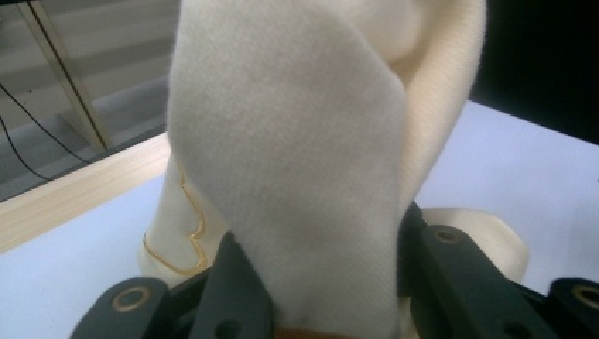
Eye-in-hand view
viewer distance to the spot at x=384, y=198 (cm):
6.4
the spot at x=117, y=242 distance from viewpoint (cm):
27.7
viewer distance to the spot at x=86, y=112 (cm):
125.3
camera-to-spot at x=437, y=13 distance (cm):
6.7
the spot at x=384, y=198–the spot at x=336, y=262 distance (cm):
1.7
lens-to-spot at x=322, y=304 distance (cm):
6.7
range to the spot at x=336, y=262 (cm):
6.4
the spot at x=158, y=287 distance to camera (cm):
6.4
